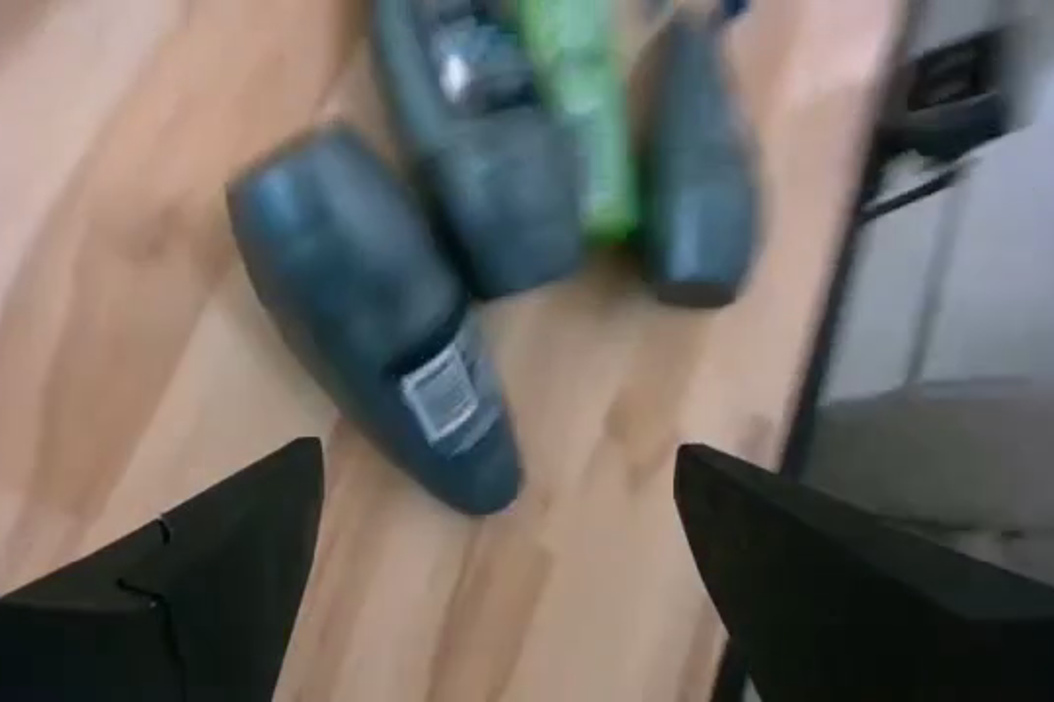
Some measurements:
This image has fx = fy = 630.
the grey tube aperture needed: 4.4 cm
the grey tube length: 11.4 cm
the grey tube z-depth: 14.6 cm
